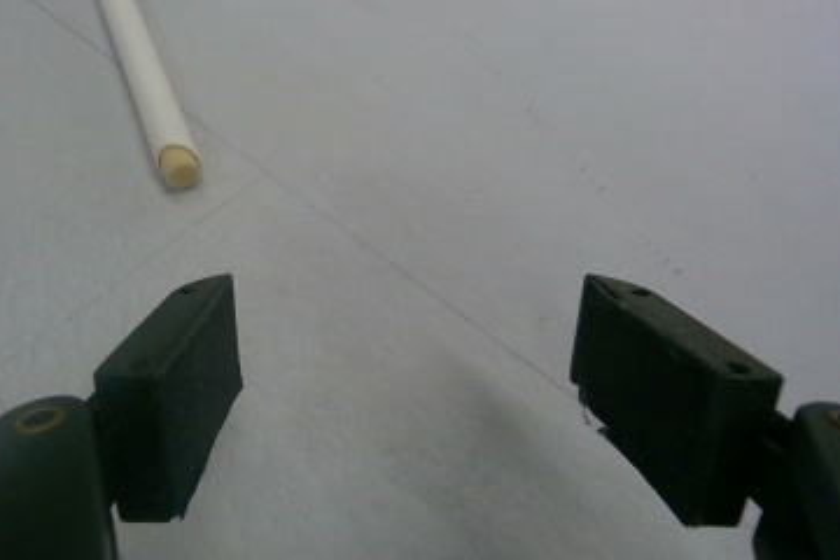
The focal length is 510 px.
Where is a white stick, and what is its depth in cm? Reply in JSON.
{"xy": [164, 122], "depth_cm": 15.3}
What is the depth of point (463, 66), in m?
0.197
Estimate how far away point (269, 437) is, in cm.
11.6
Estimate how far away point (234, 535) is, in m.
0.105
